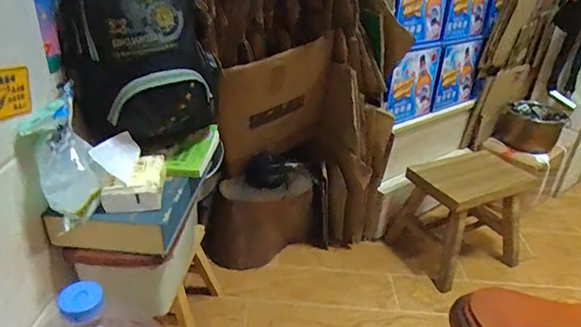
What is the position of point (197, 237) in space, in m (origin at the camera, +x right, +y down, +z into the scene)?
(-0.250, 0.198, 1.184)

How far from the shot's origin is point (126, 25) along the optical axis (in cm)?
73.9

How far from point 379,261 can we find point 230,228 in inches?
19.45

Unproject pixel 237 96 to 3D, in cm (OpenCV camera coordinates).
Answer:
(-13.6, -17.2, 113.3)

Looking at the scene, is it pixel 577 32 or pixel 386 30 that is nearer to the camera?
pixel 386 30

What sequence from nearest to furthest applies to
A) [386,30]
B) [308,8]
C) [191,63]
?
[191,63] → [308,8] → [386,30]

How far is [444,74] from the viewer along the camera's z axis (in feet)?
4.697

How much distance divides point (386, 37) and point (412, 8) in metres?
0.139

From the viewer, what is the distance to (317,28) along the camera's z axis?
3.497 ft

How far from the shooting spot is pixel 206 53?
0.917 m

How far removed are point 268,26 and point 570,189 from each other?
5.035 feet

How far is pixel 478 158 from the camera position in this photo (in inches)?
56.11

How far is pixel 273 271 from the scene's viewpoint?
52.05 inches

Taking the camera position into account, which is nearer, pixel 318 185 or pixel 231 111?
pixel 231 111

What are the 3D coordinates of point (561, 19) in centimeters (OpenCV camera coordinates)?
(96.1, -51.1, 156.4)

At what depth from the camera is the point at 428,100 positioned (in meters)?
1.429

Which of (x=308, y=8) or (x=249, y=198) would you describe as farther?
(x=249, y=198)

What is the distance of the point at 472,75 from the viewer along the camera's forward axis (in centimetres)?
153.1

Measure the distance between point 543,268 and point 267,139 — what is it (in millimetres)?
988

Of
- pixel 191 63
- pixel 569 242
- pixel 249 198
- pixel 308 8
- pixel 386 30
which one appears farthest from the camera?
pixel 569 242

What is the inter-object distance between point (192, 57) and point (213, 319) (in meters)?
0.693

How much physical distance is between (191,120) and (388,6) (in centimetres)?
59.8

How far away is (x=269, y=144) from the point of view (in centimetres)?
135.1
